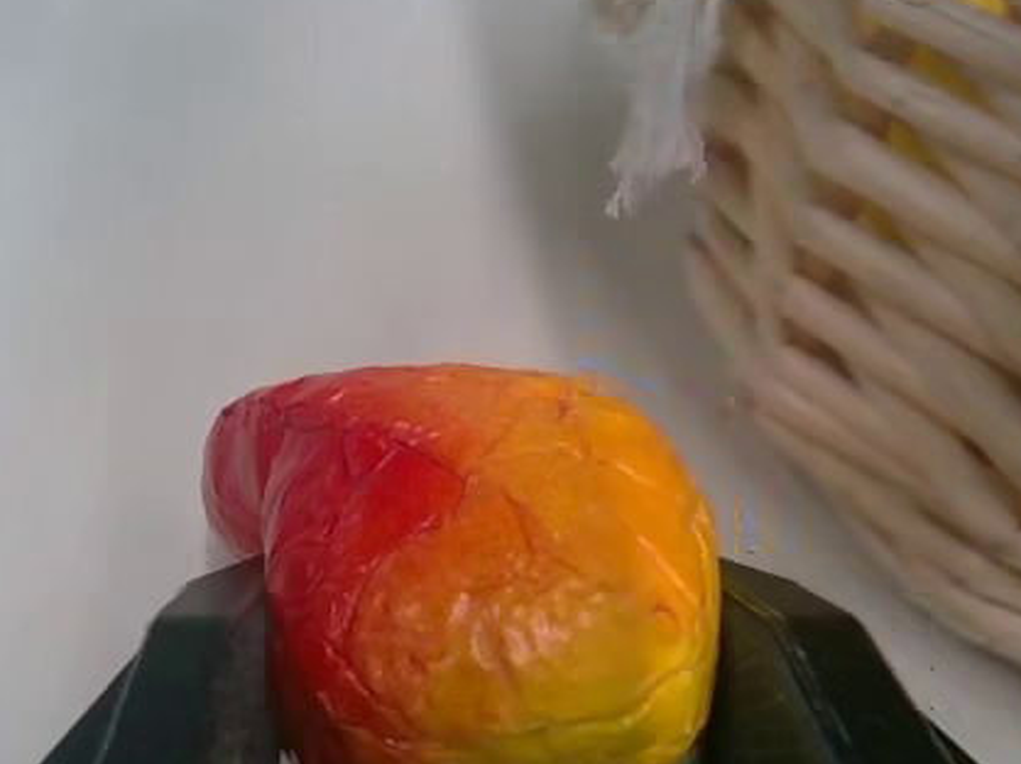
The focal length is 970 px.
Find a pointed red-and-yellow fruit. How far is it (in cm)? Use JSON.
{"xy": [483, 637], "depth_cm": 7.1}
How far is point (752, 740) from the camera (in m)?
0.076
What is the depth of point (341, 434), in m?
0.090
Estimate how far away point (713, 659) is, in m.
0.078
